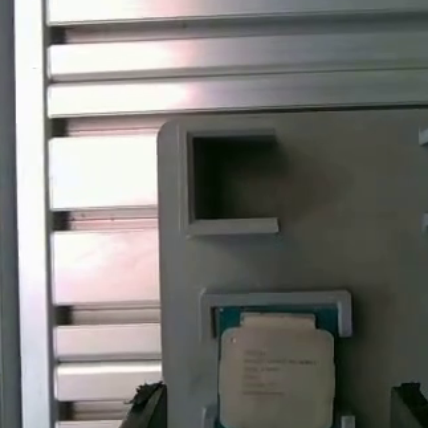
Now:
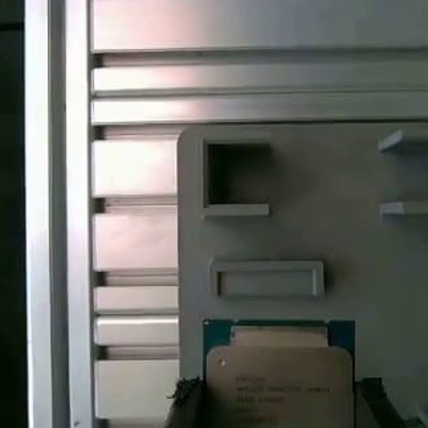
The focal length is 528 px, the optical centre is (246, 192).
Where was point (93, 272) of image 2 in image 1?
[52, 306]
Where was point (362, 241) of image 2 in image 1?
[400, 263]
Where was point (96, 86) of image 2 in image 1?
[53, 68]
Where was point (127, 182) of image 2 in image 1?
[95, 190]
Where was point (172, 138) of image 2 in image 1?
[152, 133]
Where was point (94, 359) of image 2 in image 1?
[55, 419]
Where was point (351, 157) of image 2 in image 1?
[384, 153]
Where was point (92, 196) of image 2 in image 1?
[50, 209]
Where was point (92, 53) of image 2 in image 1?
[48, 26]
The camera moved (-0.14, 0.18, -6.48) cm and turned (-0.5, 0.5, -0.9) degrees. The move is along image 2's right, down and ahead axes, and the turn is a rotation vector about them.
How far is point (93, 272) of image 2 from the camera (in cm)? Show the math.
Same point in image 1: (52, 306)
Lens distortion: small
Without the rotation = (52, 306) rotated by (0.5, -0.5, 0.9) degrees = (45, 298)
Parallax in x = 45 - 93 = -48 px
Pixels from centre = 45 - 246 = -201 px
Depth = (focal length · move right - pixels from centre · move ahead) / parallax = (528 · (-0.14) - (-201) · (-6.48)) / (-48) = (-73.92 - 1302.48) / (-48) = -1376.4 / (-48) = 28.7 cm
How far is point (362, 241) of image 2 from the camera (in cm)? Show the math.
Same point in image 1: (400, 263)
Lens distortion: small
Without the rotation = (400, 263) rotated by (0.5, -0.5, 0.9) degrees = (394, 261)
Parallax in x = 394 - 362 = 32 px
Pixels from centre = 394 - 246 = 148 px
Depth = (focal length · move right - pixels from centre · move ahead) / parallax = (528 · (-0.14) - 148 · (-6.48)) / 32 = (-73.92 - (-959.04)) / 32 = 885.12 / 32 = 27.7 cm
